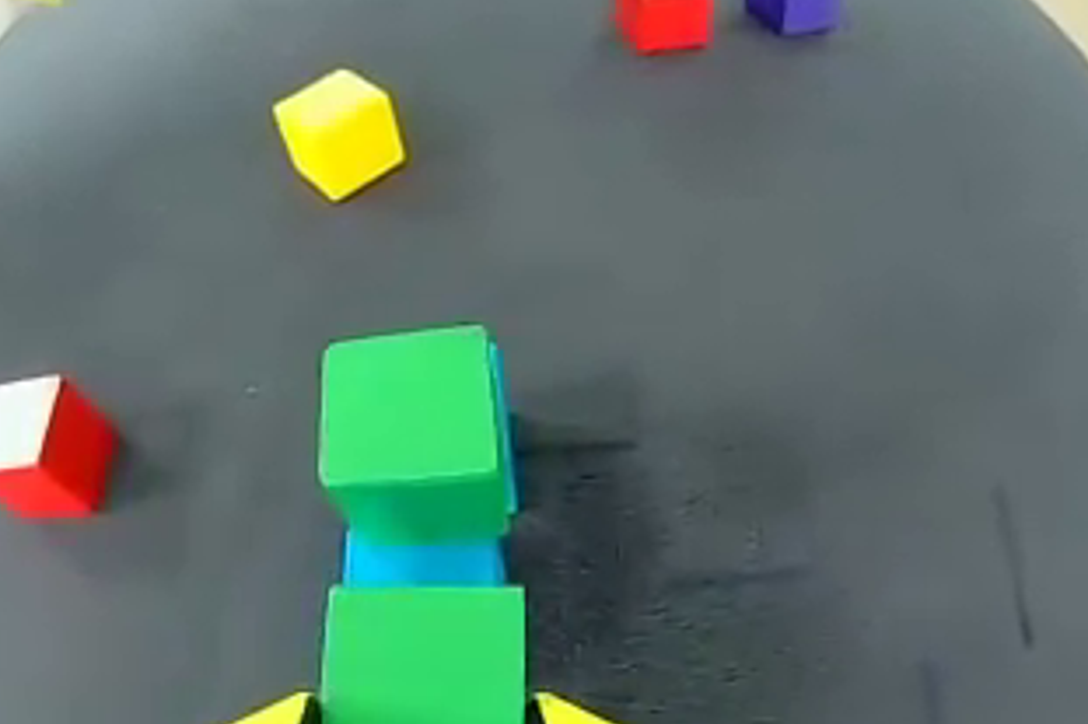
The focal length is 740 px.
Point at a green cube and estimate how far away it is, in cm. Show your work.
Position in the image: (421, 690)
Edge pixels: (323, 687), (523, 687)
Size in the image = 523 - 323 = 200 px
Real size ≈ 2.8 cm
Distance from the camera = focal length · real size / size in the image = 740 · 2.8 / 200 = 10.4 cm
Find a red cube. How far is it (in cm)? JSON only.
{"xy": [43, 445], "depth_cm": 17.6}
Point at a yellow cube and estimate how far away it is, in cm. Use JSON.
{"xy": [337, 127], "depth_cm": 22.6}
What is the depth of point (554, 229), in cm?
22.2
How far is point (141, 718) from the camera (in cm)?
16.5
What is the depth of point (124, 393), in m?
0.22
